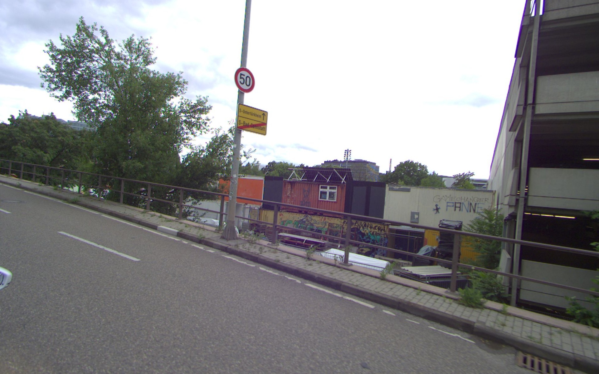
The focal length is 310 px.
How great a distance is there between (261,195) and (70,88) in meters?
16.8

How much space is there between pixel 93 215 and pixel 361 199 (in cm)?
1793

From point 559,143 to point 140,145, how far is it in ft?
57.1

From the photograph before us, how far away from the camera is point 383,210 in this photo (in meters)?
23.0

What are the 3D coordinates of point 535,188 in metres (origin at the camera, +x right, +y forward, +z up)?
(7.43, 9.74, 0.20)

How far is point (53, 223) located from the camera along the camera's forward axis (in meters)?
7.98

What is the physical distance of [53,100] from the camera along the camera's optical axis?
45.1 ft

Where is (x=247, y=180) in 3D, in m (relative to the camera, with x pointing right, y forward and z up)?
(-5.13, 29.71, 1.34)

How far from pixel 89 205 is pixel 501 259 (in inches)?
665

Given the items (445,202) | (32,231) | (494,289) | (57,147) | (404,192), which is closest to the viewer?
(32,231)

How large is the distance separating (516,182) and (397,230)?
49.8ft

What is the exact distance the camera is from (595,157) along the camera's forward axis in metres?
15.4

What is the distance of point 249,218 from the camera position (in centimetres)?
3416

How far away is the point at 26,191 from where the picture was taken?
49.9 feet

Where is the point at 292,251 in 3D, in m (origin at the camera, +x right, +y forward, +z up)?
(-0.40, 15.37, -2.72)

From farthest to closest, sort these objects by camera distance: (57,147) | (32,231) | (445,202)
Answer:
(57,147) → (445,202) → (32,231)

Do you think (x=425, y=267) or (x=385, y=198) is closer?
(x=425, y=267)

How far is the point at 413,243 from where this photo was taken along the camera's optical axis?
2418cm

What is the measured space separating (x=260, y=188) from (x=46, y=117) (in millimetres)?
20166

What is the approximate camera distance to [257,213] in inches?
1146

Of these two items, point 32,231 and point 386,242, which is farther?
point 386,242

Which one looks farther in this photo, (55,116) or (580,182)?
(55,116)

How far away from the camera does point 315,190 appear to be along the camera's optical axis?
85.1 feet
